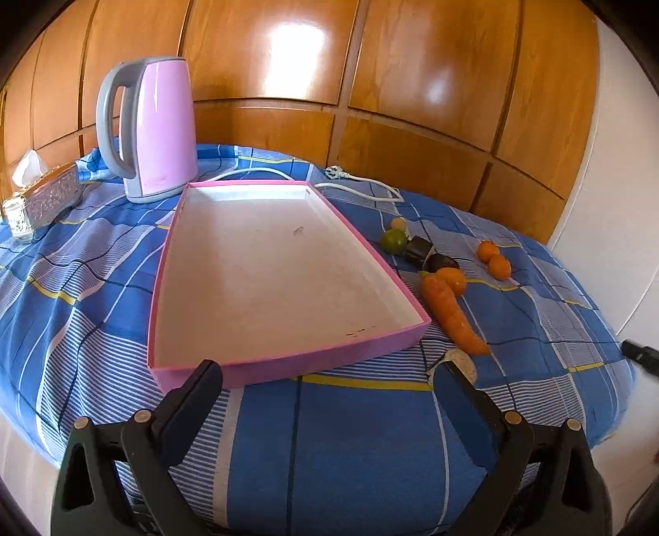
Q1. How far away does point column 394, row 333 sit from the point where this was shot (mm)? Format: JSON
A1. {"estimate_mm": 160}

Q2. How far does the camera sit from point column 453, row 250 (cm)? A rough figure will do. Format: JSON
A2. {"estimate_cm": 36}

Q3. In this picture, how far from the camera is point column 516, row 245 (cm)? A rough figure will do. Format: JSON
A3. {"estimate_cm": 43}

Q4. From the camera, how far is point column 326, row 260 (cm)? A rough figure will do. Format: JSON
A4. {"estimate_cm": 26}

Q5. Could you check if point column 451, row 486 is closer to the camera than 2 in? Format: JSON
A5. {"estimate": false}

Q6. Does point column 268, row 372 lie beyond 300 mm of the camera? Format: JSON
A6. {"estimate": false}

